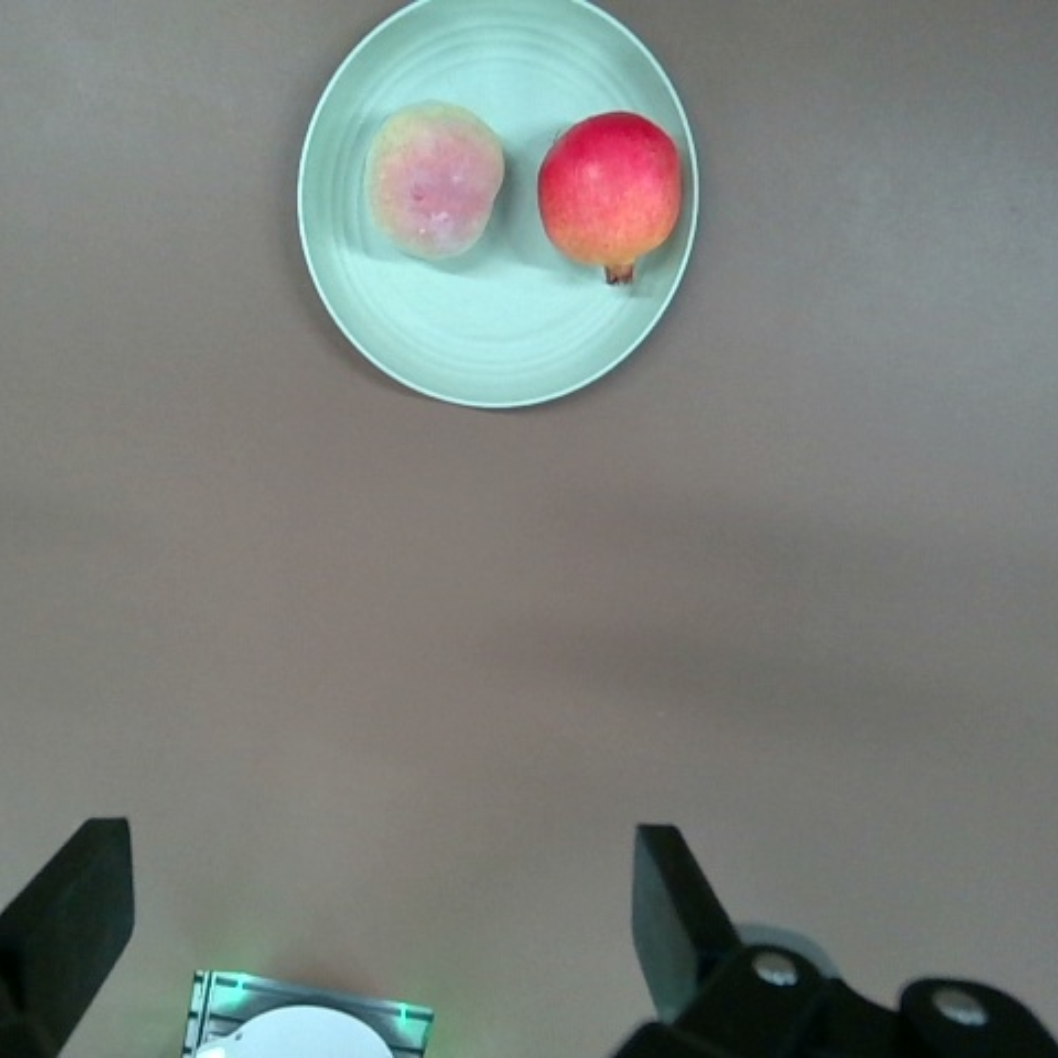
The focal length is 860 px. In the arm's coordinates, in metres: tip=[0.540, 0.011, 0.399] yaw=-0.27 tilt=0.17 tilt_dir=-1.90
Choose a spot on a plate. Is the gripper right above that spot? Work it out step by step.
Plate: pixel (508, 325)
Going straight down, the gripper lands at: (428, 452)
Gap right in the image ≈ 0.049 m
Gap up in the image ≈ 0.078 m
Image right, in the arm's axes = (cos(yaw), sin(yaw)) = (cos(-0.27), sin(-0.27)) = (0.964, -0.267)
Image up, in the arm's axes = (-sin(yaw), cos(yaw)) = (0.267, 0.964)
Move = gap right · image right + gap up · image up = 0.049 · (0.964, -0.267) + 0.078 · (0.267, 0.964) = (0.068, 0.062) m
New position = tip + move = (0.540, 0.011) + (0.068, 0.062) = (0.608, 0.073) m
Length of the move = √(0.068² + 0.062²) = 0.092 m
Lined up (within 0.02 m)? 0.092 ≥ 0.02, so no
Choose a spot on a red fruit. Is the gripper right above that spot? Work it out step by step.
Red fruit: pixel (609, 177)
Going straight down, the gripper lands at: (428, 452)
Gap right in the image ≈ 0.094 m
Gap up in the image ≈ 0.154 m
Image right, in the arm's axes = (cos(yaw), sin(yaw)) = (cos(-0.27), sin(-0.27)) = (0.964, -0.267)
Image up, in the arm's axes = (-sin(yaw), cos(yaw)) = (0.267, 0.964)
Move = gap right · image right + gap up · image up = 0.094 · (0.964, -0.267) + 0.154 · (0.267, 0.964) = (0.132, 0.123) m
New position = tip + move = (0.540, 0.011) + (0.132, 0.123) = (0.672, 0.134) m
Length of the move = √(0.132² + 0.123²) = 0.180 m
Lined up (within 0.02 m)? 0.180 ≥ 0.02, so no
